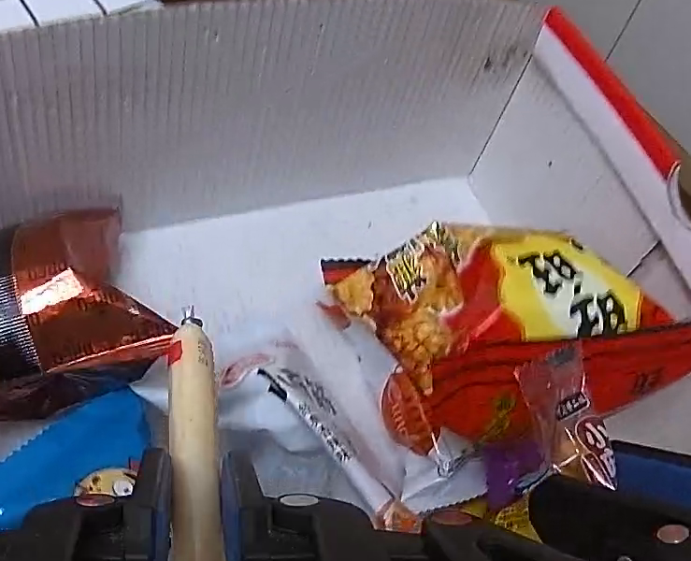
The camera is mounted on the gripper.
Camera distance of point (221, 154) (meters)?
The camera is 0.256 m from point (221, 154).
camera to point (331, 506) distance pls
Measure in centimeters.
10.3 cm or so.
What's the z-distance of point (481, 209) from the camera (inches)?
Its depth is about 12.9 in.
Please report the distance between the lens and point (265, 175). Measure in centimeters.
It's about 27.6 cm away.
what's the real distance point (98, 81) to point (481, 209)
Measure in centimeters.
roughly 19.1 cm
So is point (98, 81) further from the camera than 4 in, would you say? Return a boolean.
true
